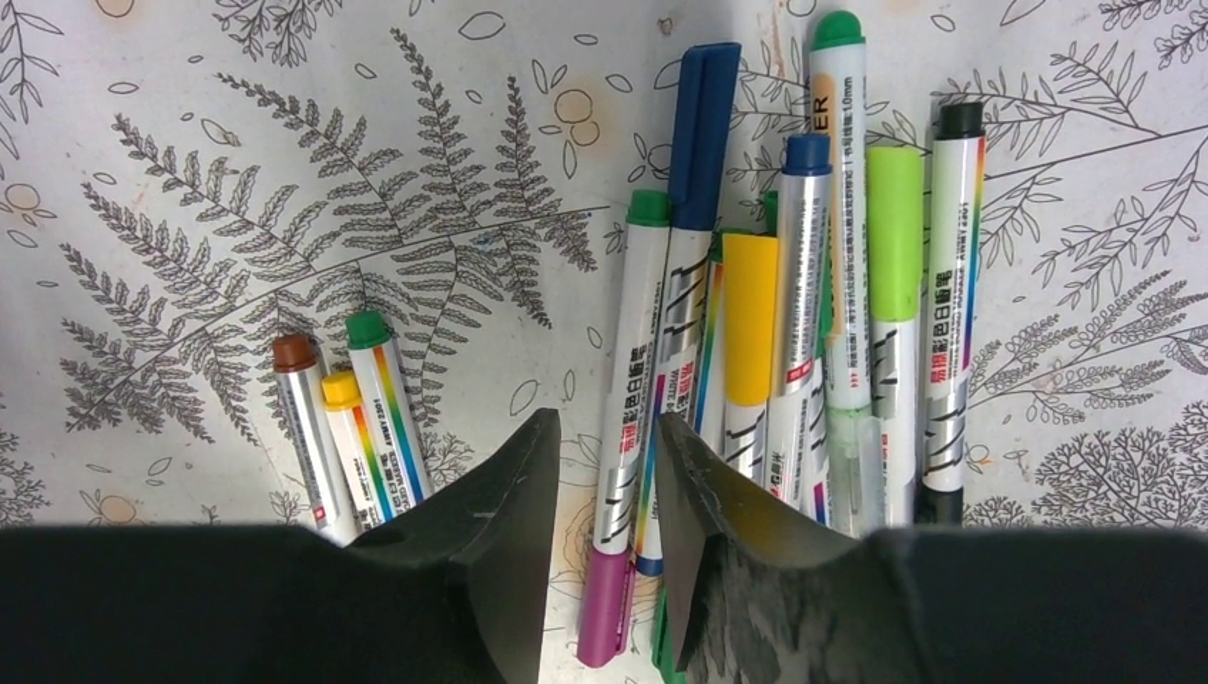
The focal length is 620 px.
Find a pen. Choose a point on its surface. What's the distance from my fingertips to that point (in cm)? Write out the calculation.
Where the fingertips would meet: at (606, 425), depth ≈ 14.9 cm
Pen: at (711, 60), depth ≈ 13.3 cm
Ahead = object depth - fingertip depth = 13.3 - 14.9 = -1.6 cm
Right of the fingertips ≈ 2.3 cm
Down from the fingertips ≈ -8.1 cm
Distance = √(ahead² + right² + down²) = √((-1.6)² + 2.3² + (-8.1)²) = 8.6 cm
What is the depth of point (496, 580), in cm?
7.0
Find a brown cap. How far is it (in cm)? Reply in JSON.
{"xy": [295, 356], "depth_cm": 15.9}
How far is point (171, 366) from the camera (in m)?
0.167
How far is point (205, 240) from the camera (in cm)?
15.5
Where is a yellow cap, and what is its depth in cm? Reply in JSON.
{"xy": [748, 250], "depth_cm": 13.5}
